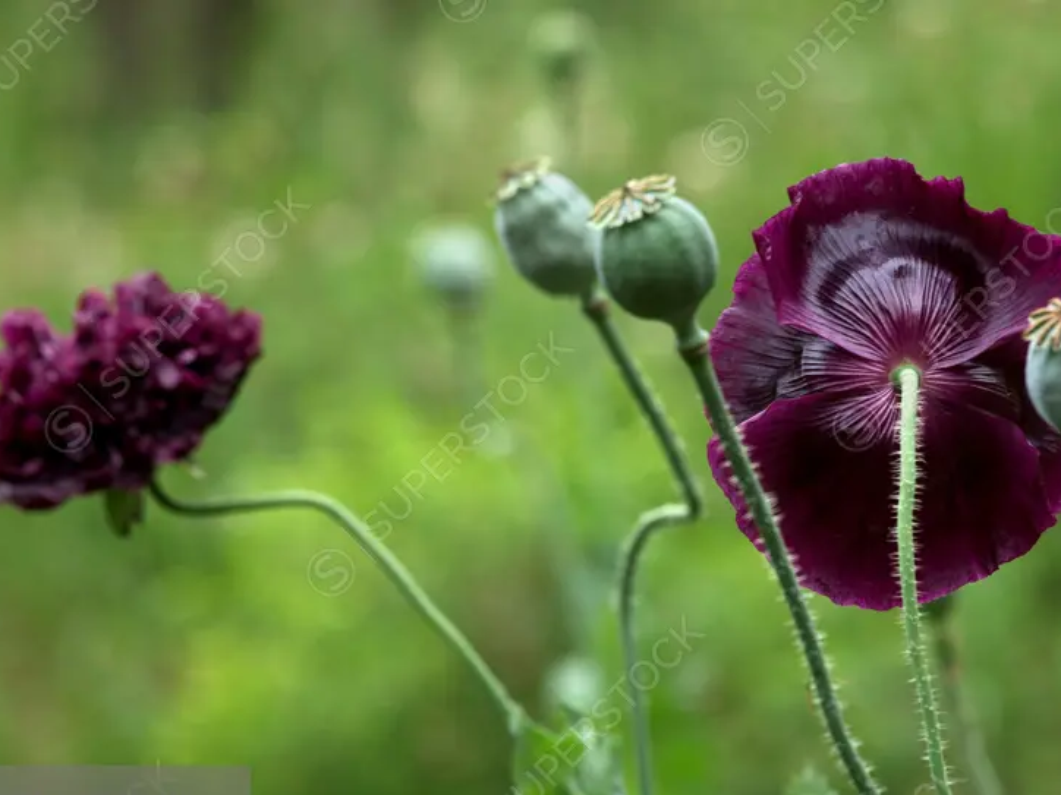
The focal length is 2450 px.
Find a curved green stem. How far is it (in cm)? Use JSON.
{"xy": [641, 540], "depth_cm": 66.2}
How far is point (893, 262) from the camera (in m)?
0.583
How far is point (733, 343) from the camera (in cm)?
59.9
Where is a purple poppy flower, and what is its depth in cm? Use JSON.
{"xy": [846, 353], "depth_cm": 58.8}
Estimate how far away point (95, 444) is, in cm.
71.7
